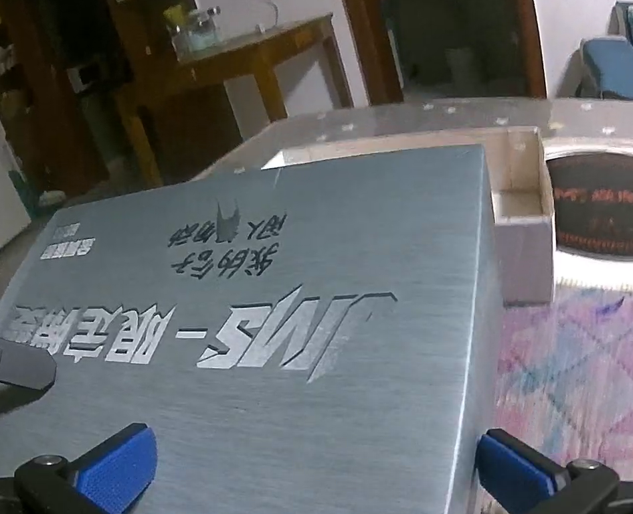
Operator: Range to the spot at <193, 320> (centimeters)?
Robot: 16.3 centimeters
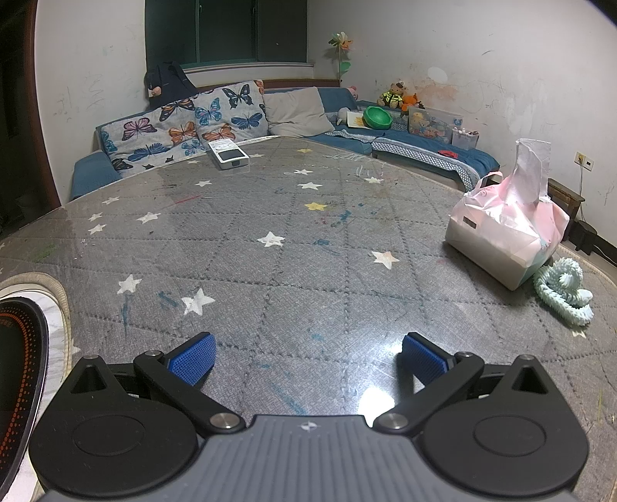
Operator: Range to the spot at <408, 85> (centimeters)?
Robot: 219.8 centimeters
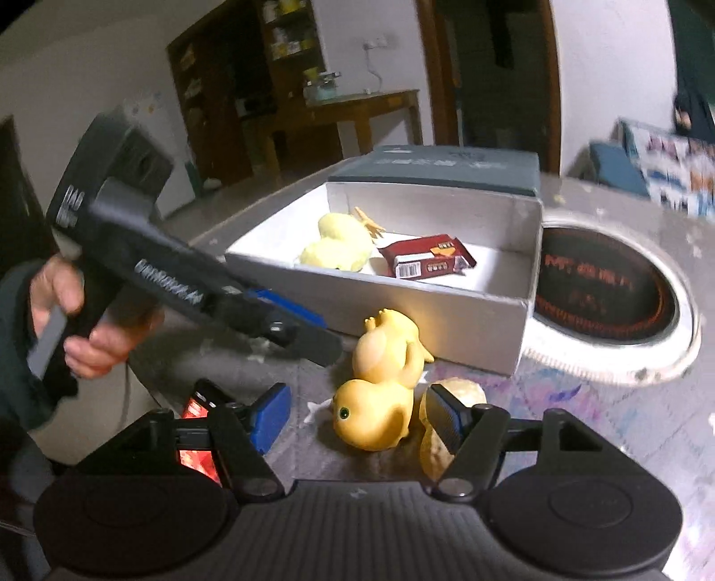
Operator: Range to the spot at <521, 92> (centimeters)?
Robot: 268.6 centimeters
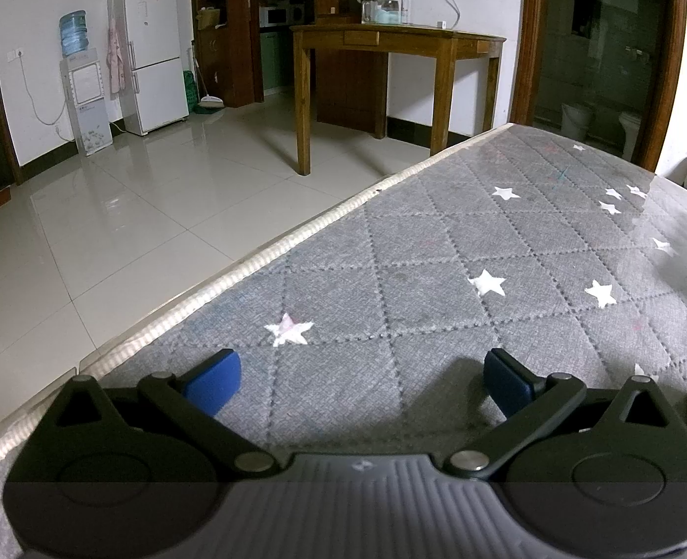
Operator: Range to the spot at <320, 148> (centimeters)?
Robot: 219.7 centimeters
